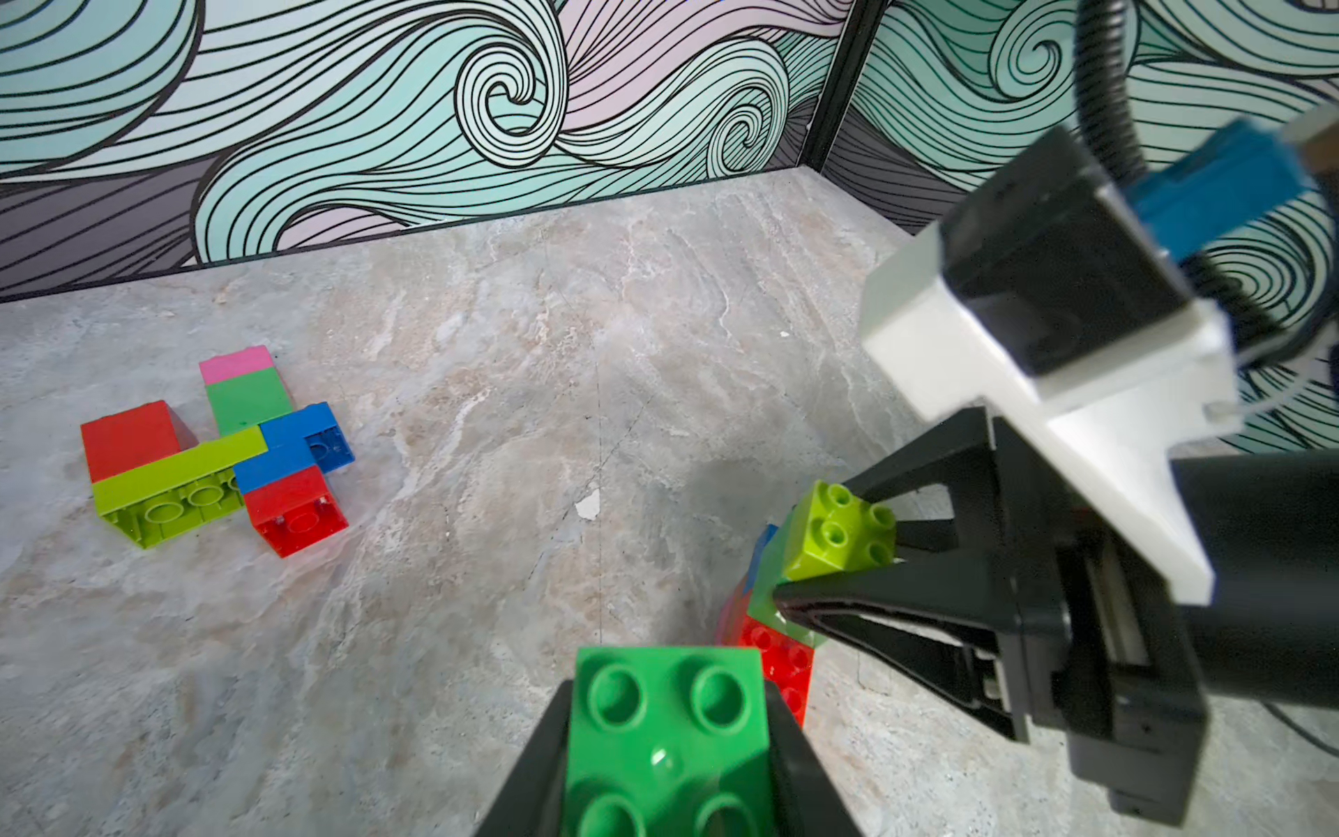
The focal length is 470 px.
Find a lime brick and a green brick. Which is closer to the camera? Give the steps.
Lime brick: at (178, 492), depth ≈ 23.3 cm
Green brick: at (667, 734), depth ≈ 7.1 cm
Depths: 7.1 < 23.3
Closer: green brick
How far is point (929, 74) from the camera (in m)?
0.609
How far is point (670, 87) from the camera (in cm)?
55.3
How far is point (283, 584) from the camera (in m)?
0.234
